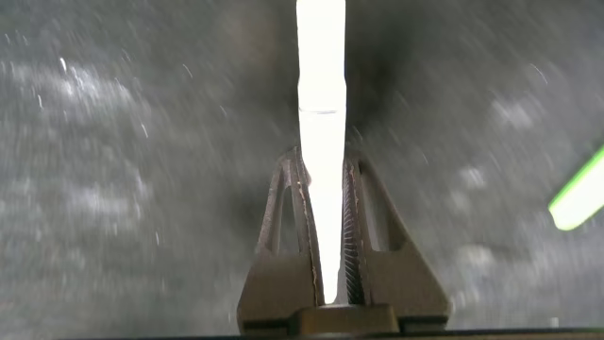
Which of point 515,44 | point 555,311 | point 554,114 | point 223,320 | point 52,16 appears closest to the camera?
point 52,16

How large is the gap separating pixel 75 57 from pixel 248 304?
9.9 centimetres

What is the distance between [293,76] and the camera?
0.116 metres

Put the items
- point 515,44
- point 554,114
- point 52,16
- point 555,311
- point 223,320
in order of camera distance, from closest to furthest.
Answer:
point 52,16
point 515,44
point 554,114
point 223,320
point 555,311

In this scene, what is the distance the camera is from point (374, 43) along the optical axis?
11.4 centimetres

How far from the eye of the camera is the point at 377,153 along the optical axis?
5.59 inches

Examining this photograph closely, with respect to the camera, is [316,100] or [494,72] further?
[494,72]

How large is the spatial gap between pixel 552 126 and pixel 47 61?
215 millimetres

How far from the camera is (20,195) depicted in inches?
4.94

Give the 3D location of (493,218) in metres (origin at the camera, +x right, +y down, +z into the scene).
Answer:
(0.118, 0.030, 0.181)

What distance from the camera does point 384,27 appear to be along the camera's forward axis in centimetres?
11.1

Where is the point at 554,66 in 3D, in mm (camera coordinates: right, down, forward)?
(111, -44, 130)

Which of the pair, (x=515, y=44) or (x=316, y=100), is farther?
(x=515, y=44)

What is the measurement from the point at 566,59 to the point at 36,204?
0.235 metres

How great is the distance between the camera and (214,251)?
0.525ft

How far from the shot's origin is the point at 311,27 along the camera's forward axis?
98 millimetres

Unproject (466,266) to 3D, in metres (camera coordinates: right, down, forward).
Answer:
(0.115, 0.066, 0.204)

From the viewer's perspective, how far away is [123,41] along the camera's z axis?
0.101 metres

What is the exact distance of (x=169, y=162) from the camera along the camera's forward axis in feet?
0.420

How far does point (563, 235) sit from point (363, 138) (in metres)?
0.173

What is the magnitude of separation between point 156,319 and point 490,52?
22.2 cm

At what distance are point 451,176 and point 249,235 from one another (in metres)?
0.109

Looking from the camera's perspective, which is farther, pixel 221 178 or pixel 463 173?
pixel 463 173
